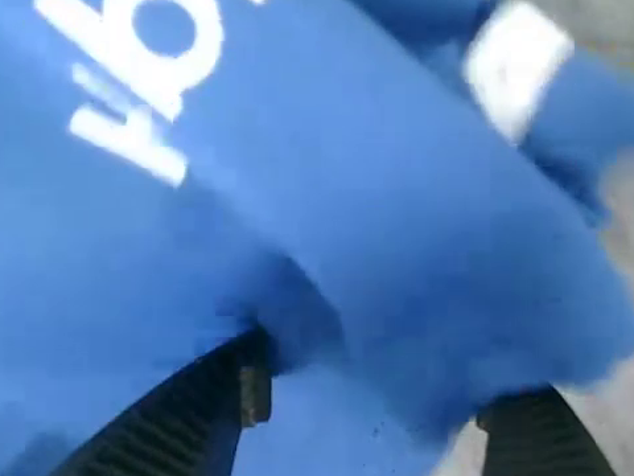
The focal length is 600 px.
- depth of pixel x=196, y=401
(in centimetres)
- About 10.5 centimetres
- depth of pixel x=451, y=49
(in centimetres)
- About 11.1 centimetres
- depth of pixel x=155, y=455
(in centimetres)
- About 9.1 centimetres
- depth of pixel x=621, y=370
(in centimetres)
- About 14.2 centimetres
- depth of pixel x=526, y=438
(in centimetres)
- About 9.8 centimetres
